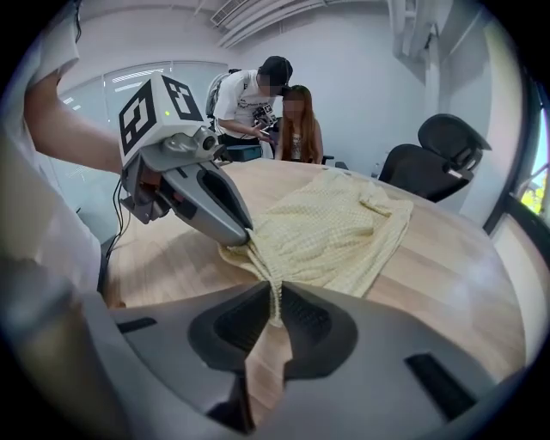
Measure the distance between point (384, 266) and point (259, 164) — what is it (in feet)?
1.891

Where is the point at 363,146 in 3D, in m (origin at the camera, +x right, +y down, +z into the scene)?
(1.127, -0.906, 1.333)

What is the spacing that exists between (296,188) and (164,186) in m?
0.294

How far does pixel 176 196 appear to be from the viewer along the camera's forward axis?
0.101 metres

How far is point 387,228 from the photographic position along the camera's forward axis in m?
0.160

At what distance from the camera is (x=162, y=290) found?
12.1cm

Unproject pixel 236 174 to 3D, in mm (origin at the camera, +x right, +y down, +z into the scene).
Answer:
(-146, -167, 468)

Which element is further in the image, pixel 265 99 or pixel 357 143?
pixel 357 143

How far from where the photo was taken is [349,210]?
0.213 metres

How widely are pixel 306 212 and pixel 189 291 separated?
19.6 cm

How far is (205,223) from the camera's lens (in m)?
0.113

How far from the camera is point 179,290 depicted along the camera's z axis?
0.125m

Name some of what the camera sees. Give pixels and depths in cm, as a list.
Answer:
- pants (331, 228): 17.2 cm

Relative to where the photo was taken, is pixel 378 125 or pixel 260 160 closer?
pixel 260 160

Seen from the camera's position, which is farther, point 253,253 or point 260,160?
point 260,160

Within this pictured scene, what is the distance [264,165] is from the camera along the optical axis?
0.553 m

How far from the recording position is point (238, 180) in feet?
1.354

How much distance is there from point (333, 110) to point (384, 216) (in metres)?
1.890
